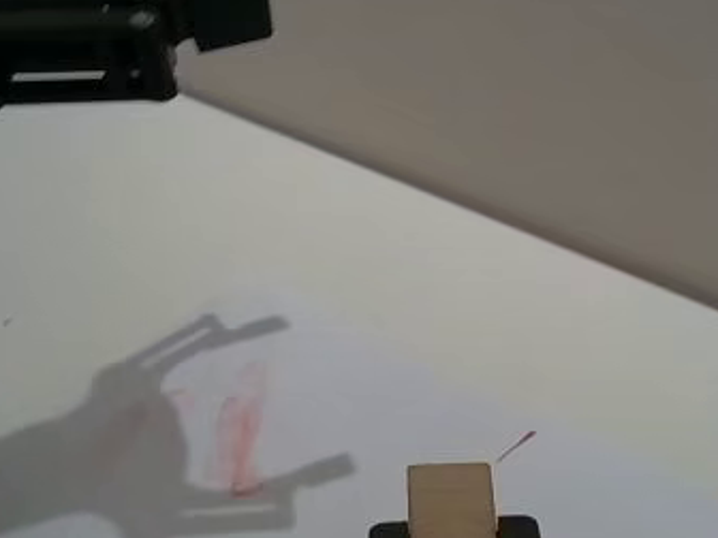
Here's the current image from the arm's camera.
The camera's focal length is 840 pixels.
What distance separates pixel column 174, row 445 from pixel column 676, row 492, in m? Return JSON.
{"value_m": 0.188}
Calculate the distance from pixel column 680, row 385 to pixel column 674, row 5. Measure in m. Return JSON.
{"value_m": 0.151}
Which one is more in the foreground, pixel column 174, row 445 or pixel column 586, row 152? Return JSON.
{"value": "pixel column 174, row 445"}
Can you tell how far pixel column 97, row 361 is from the camera, in m? Return JSON.
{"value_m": 0.357}
